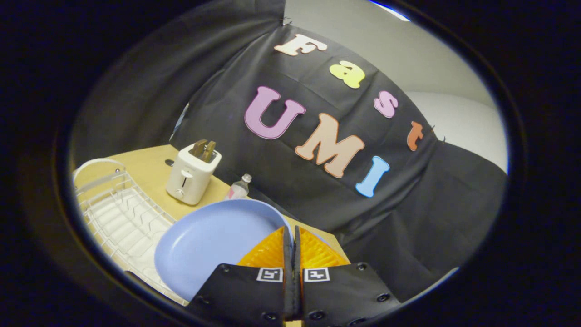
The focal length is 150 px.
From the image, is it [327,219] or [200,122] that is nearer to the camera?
[200,122]

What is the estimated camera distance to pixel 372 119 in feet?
2.59

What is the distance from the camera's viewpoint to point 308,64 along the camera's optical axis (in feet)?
2.27

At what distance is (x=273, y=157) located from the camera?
2.602 feet

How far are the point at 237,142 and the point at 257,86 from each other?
39.0 centimetres

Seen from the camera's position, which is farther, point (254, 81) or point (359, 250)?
point (359, 250)

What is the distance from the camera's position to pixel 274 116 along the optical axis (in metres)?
0.75

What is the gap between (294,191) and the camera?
32.93 inches

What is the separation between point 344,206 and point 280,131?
633 millimetres

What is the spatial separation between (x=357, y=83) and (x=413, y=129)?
0.59 m

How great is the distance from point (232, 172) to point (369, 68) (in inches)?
49.28

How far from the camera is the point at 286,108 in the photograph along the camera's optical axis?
743 millimetres

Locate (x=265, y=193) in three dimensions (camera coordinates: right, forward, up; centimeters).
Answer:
(-16.0, 84.5, -16.1)

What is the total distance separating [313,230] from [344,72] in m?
1.13

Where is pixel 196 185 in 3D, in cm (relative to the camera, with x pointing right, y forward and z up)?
(-28.0, 36.3, -5.2)

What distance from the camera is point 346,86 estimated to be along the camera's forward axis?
0.74 meters

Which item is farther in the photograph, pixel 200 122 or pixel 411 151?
pixel 411 151

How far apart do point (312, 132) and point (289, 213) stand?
55.4 cm

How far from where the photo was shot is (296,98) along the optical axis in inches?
29.00

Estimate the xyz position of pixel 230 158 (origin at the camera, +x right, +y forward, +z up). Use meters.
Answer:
(-0.345, 0.771, 0.071)

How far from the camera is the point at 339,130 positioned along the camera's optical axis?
78.8 centimetres
